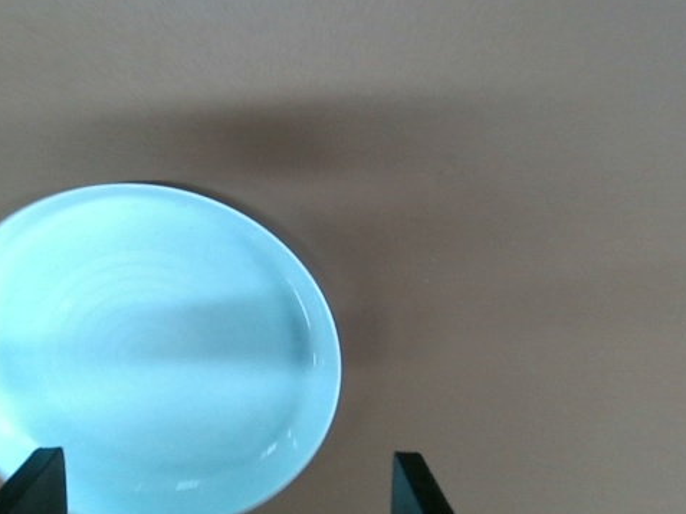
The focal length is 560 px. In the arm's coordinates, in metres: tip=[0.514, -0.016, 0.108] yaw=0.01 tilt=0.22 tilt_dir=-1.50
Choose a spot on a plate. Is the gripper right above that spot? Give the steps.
Plate: pixel (131, 326)
Where the gripper would land: (242, 314)
Offset right in the image ≈ -0.054 m
Offset up in the image ≈ -0.005 m
Image right, in the arm's axes = (cos(yaw), sin(yaw)) = (cos(0.01), sin(0.01)) = (1.000, 0.010)
Image up, in the arm's axes = (-sin(yaw), cos(yaw)) = (-0.010, 1.000)
Move = offset right × image right + offset up × image up = -0.054 × (1.000, 0.010) + (-0.005) × (-0.010, 1.000) = (-0.054, -0.006) m
Target = tip + move = (0.514, -0.016) + (-0.054, -0.006) = (0.460, -0.022) m
Distance to move = √((-0.054)² + (-0.006)²) = 0.054 m
Lined up (within 0.02 m)? 0.054 ≥ 0.02, so no
